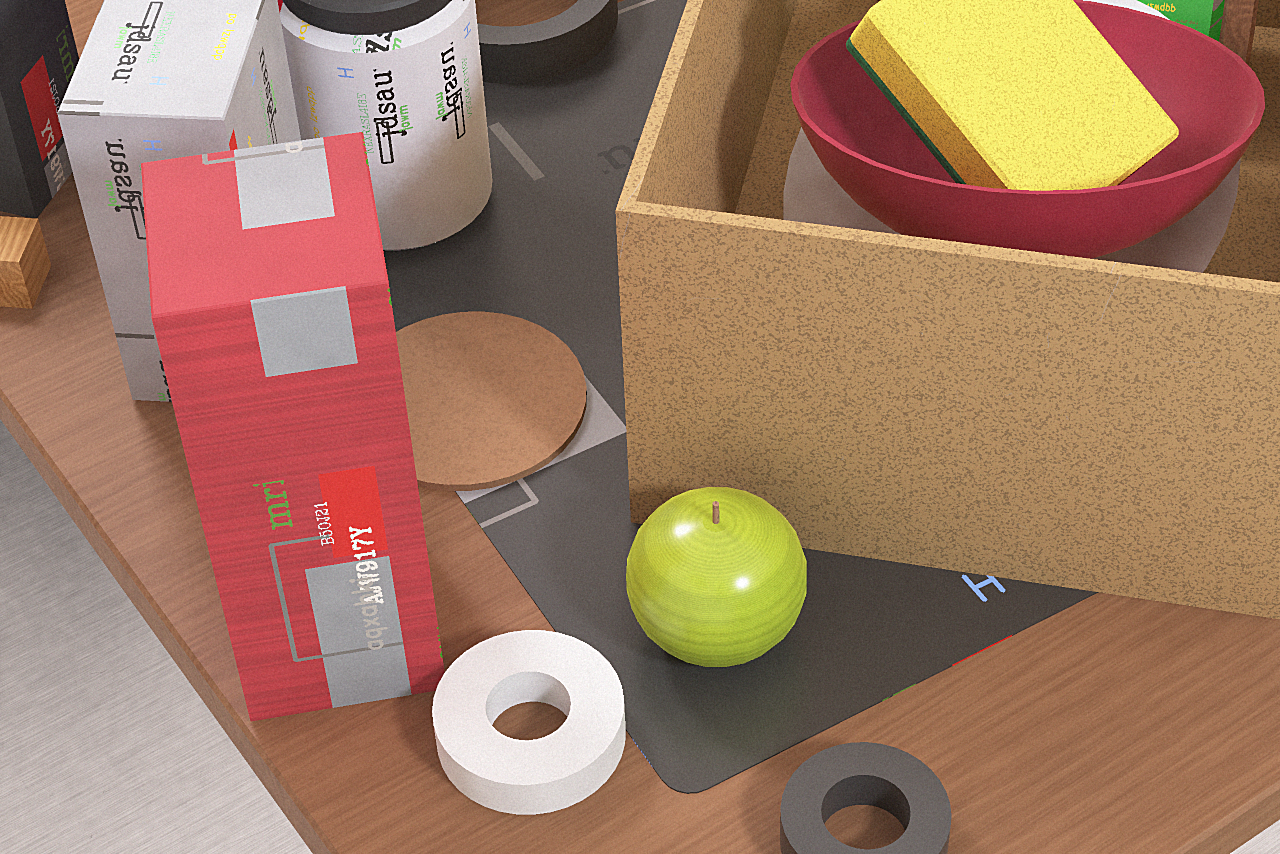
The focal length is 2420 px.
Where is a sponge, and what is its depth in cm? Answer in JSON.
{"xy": [1012, 91], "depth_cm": 95.6}
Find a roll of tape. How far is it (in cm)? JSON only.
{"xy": [540, 761], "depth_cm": 88.8}
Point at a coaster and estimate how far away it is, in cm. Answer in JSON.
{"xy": [487, 398], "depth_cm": 103.6}
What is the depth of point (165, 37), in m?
0.960
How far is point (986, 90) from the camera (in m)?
0.954
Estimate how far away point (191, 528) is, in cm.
99.7
